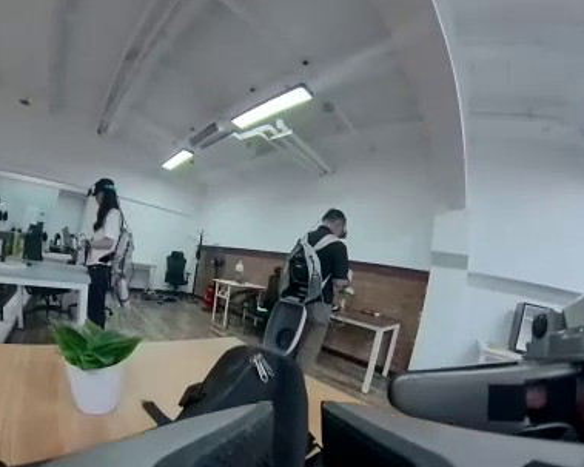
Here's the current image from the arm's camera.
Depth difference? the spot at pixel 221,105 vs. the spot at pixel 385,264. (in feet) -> Approximately 2 ft.
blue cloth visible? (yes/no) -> No
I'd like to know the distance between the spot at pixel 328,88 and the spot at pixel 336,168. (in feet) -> I get 4 ft.
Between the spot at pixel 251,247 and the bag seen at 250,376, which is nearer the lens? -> The bag seen at 250,376, I think.
